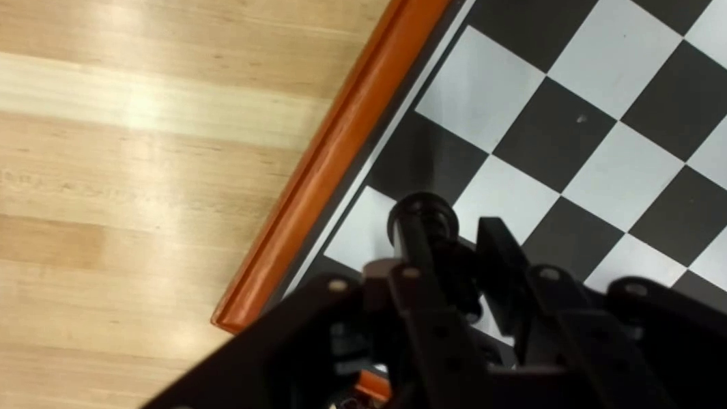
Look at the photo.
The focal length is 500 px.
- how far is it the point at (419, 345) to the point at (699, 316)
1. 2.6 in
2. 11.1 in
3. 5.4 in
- 1
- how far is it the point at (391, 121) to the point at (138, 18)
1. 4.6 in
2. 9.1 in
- 1
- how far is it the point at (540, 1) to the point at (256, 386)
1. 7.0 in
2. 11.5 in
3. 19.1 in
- 1
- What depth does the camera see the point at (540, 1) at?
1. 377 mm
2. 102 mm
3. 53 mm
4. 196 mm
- 4
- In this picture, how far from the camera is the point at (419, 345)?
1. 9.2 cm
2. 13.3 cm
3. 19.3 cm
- 1
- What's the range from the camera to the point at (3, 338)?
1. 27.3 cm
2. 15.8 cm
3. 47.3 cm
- 1
